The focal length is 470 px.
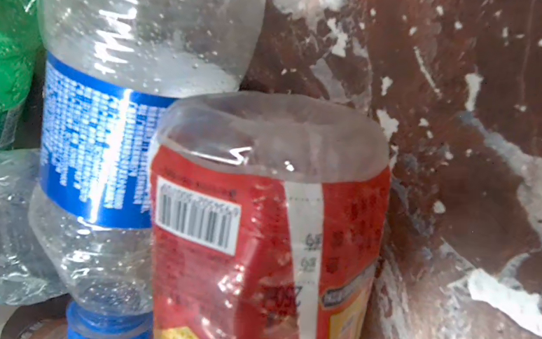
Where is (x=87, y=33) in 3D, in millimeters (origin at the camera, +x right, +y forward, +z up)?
(-47, 133, 34)

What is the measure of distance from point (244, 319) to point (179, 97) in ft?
0.205

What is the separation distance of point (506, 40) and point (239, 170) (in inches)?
3.18

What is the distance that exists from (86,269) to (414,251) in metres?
0.103

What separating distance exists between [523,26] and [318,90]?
68mm

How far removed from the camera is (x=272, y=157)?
0.352 feet

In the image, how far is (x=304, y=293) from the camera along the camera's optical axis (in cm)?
11.3

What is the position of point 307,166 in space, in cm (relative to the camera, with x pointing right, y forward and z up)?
(0.9, 10.7, 0.1)

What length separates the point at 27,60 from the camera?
24.0cm

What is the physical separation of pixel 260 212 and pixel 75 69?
70 millimetres

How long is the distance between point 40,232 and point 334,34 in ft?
0.361

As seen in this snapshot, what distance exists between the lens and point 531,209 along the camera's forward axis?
4.83 inches

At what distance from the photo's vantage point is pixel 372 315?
0.515ft

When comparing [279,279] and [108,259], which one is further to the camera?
[108,259]

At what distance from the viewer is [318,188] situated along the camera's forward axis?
4.16 inches

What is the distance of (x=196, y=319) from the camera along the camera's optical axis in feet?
0.394

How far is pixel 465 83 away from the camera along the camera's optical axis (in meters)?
0.131

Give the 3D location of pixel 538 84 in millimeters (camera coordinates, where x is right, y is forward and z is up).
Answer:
(73, 119, 22)

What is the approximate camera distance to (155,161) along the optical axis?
0.121 m

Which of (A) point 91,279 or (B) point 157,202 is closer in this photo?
(B) point 157,202
